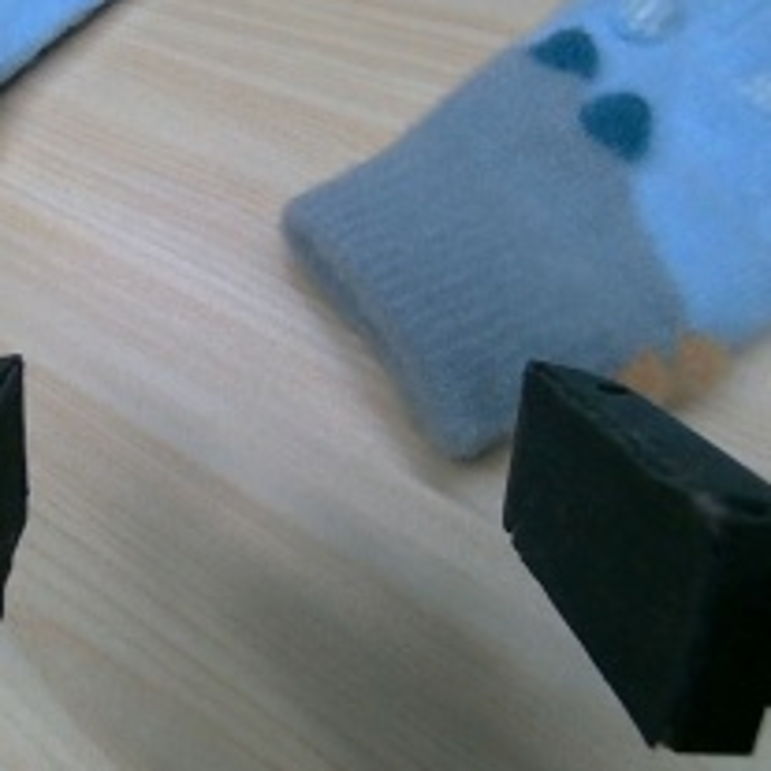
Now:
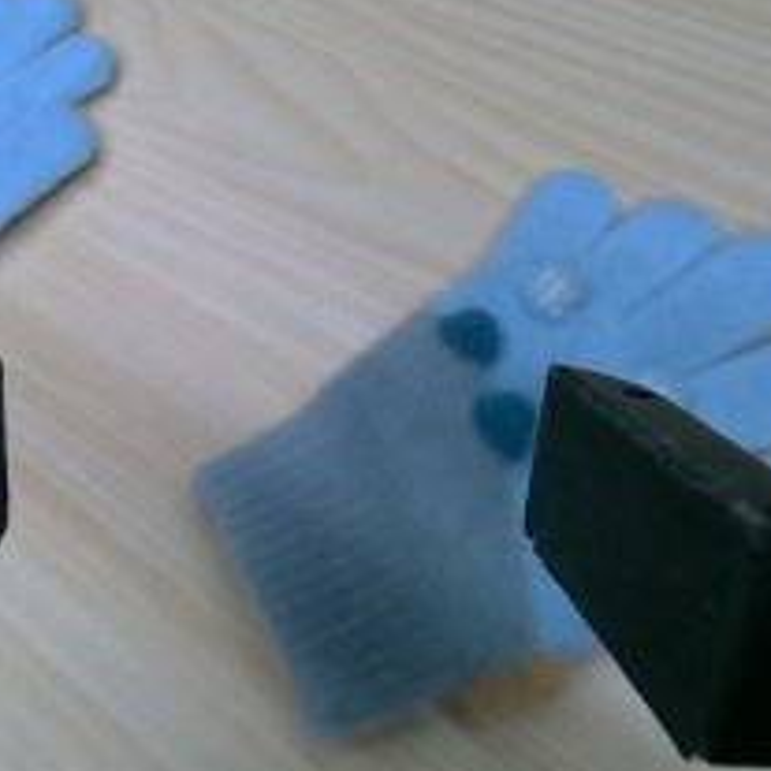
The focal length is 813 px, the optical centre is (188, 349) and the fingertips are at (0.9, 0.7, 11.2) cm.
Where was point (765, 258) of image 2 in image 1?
out of view
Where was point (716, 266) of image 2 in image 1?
out of view
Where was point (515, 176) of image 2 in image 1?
out of view
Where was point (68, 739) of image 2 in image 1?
[160, 496]
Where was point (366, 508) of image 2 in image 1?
[477, 214]
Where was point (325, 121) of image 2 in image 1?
out of view
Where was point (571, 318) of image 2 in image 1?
[668, 37]
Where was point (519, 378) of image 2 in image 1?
[622, 87]
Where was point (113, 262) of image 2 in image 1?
[172, 63]
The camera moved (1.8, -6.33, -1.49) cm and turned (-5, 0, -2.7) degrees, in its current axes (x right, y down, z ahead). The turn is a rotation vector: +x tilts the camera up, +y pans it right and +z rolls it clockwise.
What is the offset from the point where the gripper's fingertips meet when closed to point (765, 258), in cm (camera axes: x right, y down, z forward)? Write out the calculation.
In image 1: out of view, so can't triangulate
Depth ≈ 16.5 cm
Right of the camera = (x − centre x) × depth ÷ focal length = (765 − 188) × 16.5 ÷ 813 = 11.7 cm
Down from the camera = (y − centre y) × depth ÷ focal length = (258 − 349) × 16.5 ÷ 813 = -1.8 cm
Offset = (right, down, depth) − fingertips = (11.7, -1.8, 16.5) − (0.9, 0.7, 11.2) = (10.8, -2.5, 5.3) cm
If I closed now, would that point be between the fingertips? no
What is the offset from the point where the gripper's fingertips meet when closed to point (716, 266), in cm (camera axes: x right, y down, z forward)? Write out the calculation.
In image 1: out of view, so can't triangulate
Depth ≈ 16.7 cm
Right of the camera ≈ 11.0 cm
Down from the camera ≈ -1.7 cm
Offset = (right, down, depth) − fingertips = (11.0, -1.7, 16.7) − (0.9, 0.7, 11.2) = (10.1, -2.4, 5.5) cm
If I closed now, would that point be between the fingertips? no
